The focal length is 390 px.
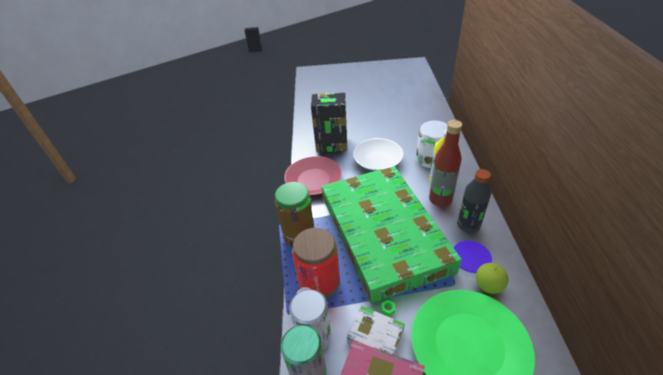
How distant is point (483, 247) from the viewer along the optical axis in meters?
0.872

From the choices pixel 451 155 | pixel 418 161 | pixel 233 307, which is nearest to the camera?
pixel 451 155

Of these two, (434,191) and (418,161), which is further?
(418,161)

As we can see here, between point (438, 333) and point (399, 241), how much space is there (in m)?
0.202

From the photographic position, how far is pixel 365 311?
2.463 feet

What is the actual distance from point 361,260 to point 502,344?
11.94 inches

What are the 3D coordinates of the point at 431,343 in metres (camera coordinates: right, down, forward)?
(0.186, 0.291, 0.718)

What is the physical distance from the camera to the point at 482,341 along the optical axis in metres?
0.719

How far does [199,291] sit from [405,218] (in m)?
1.387

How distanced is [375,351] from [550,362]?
322 mm

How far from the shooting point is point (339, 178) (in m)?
1.042

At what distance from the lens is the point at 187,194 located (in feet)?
7.955

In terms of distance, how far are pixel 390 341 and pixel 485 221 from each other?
1.316ft

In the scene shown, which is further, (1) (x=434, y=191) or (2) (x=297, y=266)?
(1) (x=434, y=191)

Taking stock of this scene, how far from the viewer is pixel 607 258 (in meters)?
0.775

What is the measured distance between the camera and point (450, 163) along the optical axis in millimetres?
877

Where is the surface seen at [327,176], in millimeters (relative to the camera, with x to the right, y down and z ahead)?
(-10, -32, 1080)

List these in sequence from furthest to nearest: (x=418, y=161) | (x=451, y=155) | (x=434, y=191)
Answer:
(x=418, y=161)
(x=434, y=191)
(x=451, y=155)

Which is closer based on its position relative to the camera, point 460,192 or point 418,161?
point 460,192

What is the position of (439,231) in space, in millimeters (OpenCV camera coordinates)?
(239, 98, 852)

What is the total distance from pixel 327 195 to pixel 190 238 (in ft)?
4.795

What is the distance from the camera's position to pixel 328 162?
1.101m

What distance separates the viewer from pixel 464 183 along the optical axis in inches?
40.59
